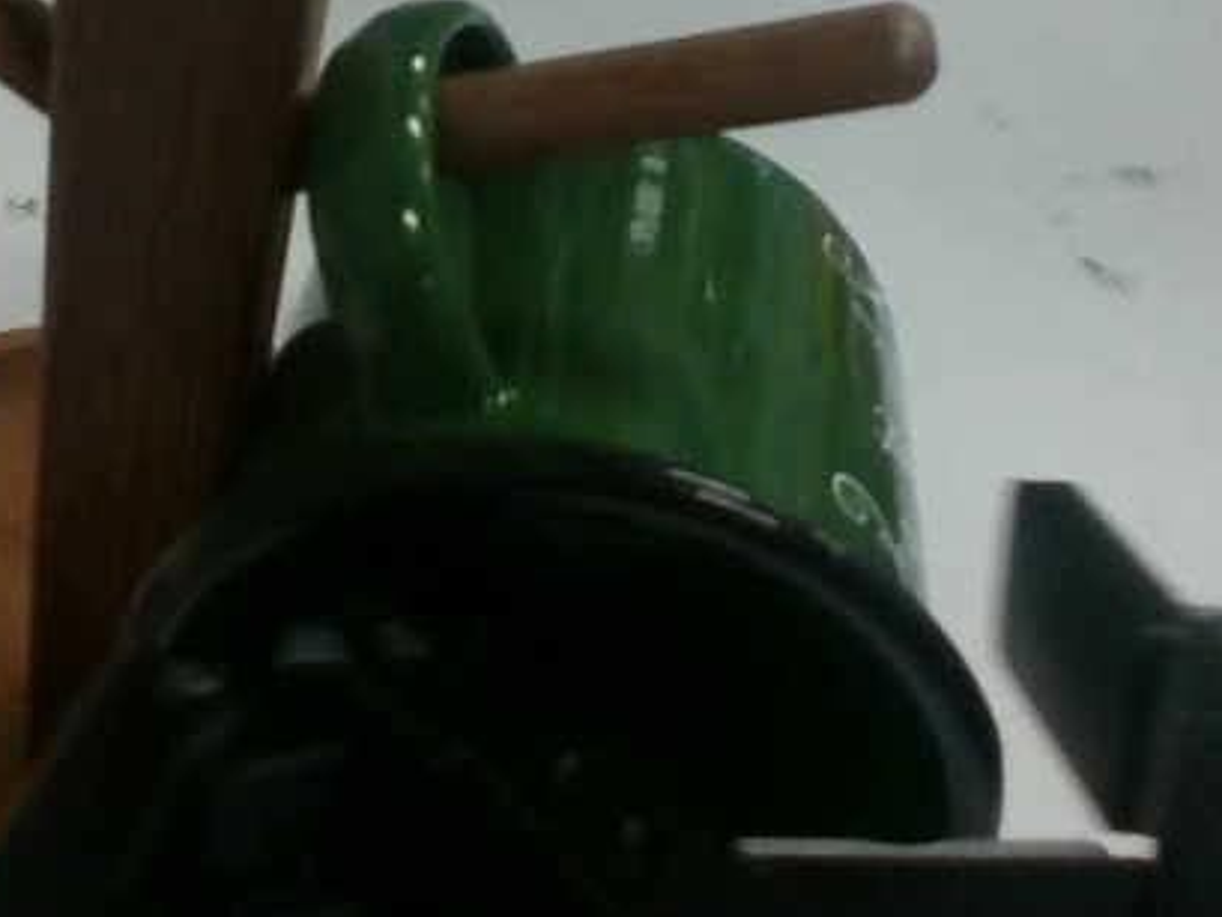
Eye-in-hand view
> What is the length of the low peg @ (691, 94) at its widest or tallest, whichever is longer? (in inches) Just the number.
1.9
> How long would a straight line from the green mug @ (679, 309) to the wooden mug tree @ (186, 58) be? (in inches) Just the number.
2.3
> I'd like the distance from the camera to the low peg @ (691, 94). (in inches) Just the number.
6.8
